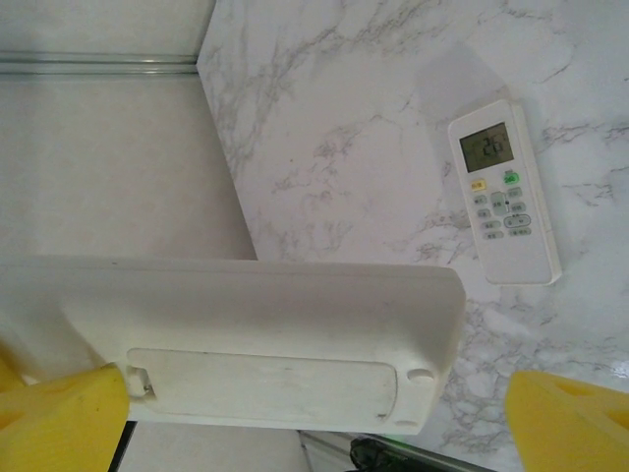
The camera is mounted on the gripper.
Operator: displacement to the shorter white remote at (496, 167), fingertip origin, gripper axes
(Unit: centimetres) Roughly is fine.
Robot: The end effector reaches the shorter white remote at (496, 167) with its fingertips after moving 13 cm to the right, 0 cm up and 20 cm forward.
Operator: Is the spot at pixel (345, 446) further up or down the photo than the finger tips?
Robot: The spot at pixel (345, 446) is further down in the photo.
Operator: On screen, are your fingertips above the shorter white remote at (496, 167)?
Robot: No.
